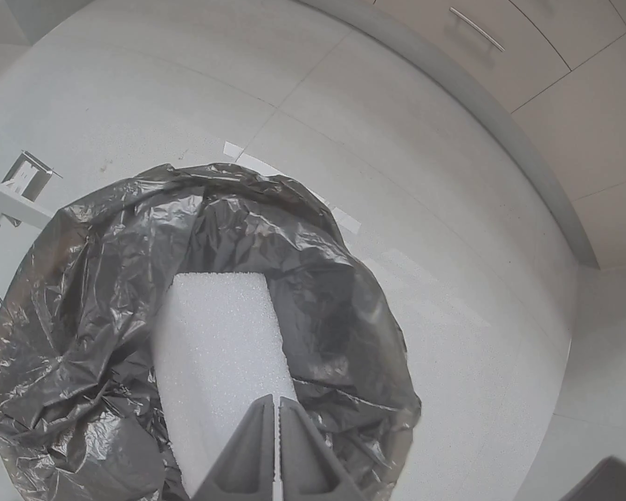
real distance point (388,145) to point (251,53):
14 in
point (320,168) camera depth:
16 in
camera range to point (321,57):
19 in
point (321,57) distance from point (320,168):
13 in
